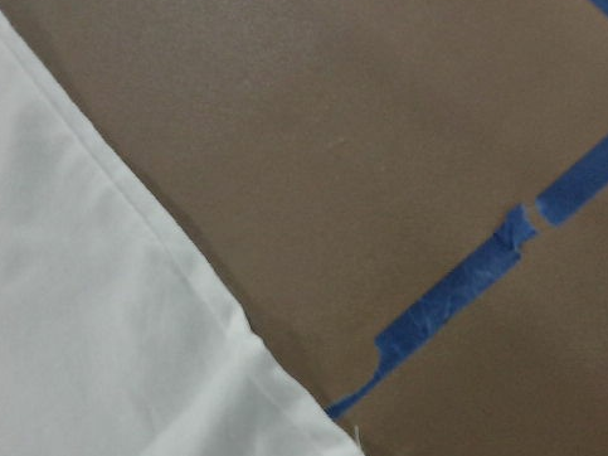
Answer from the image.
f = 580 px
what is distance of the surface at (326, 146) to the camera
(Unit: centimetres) approx. 17.7 cm
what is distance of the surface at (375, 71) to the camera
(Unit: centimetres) approx. 17.9 cm
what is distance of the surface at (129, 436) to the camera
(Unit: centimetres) approx. 17.0 cm
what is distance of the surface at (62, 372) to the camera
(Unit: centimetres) approx. 17.7 cm
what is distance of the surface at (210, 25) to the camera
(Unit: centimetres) approx. 19.2 cm
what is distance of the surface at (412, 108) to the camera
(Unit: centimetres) approx. 17.5 cm
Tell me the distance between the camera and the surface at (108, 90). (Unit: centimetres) approx. 19.5 cm
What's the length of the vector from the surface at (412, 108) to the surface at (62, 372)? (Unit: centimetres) approx. 13.2 cm
